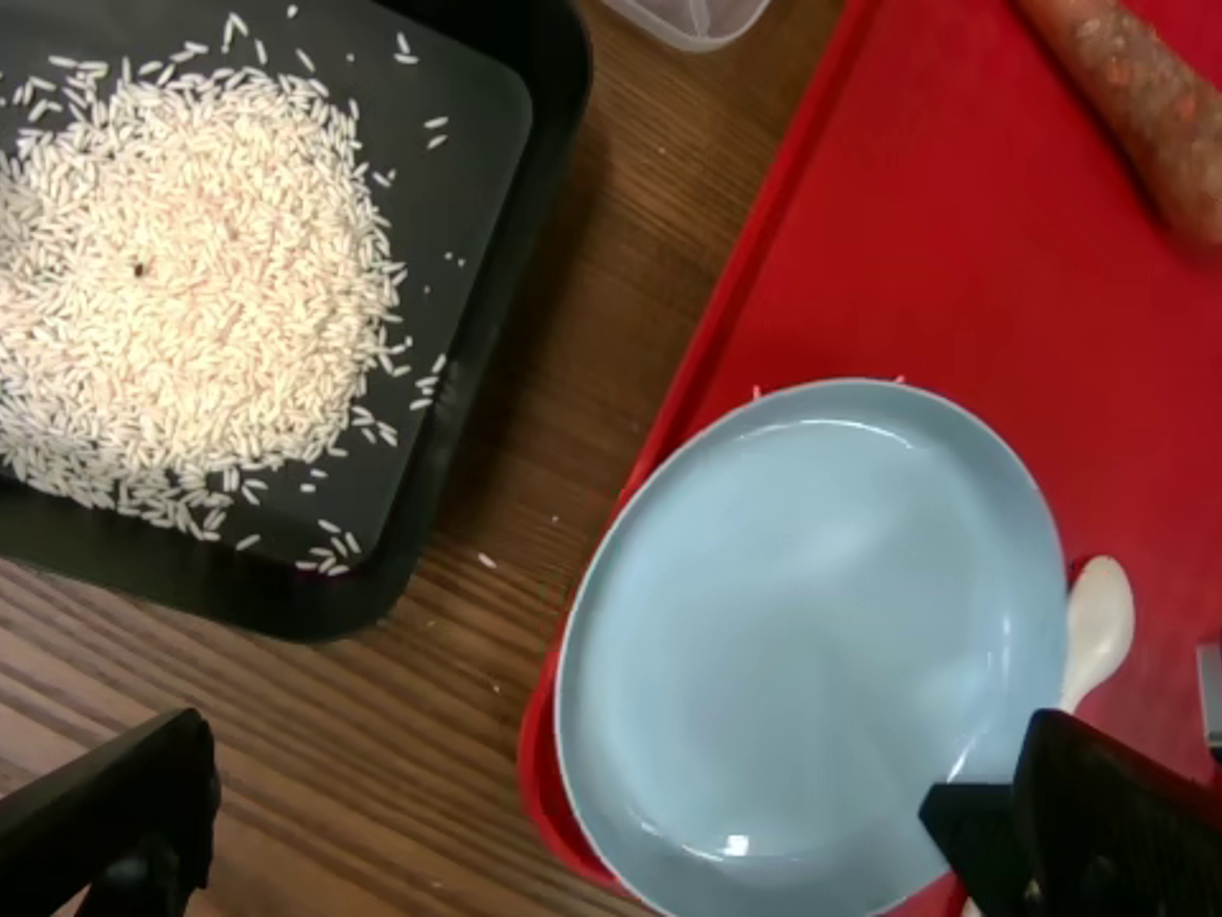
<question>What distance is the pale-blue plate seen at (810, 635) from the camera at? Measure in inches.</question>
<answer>The pale-blue plate seen at (810, 635) has a depth from the camera of 11.3 inches.</answer>
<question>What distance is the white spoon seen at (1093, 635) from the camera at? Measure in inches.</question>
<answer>The white spoon seen at (1093, 635) has a depth from the camera of 12.2 inches.</answer>
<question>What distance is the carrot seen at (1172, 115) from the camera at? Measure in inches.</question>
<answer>The carrot seen at (1172, 115) has a depth from the camera of 11.0 inches.</answer>
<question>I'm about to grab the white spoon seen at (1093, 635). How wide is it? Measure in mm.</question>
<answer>The real width of the white spoon seen at (1093, 635) is roughly 23 millimeters.</answer>
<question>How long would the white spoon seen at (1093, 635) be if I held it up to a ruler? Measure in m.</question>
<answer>The estimate for the length of the white spoon seen at (1093, 635) is 0.049 meters.</answer>
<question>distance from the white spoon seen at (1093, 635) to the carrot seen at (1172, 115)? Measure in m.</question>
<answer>The real-world distance between the white spoon seen at (1093, 635) and the carrot seen at (1172, 115) is approximately 0.187 meters.</answer>
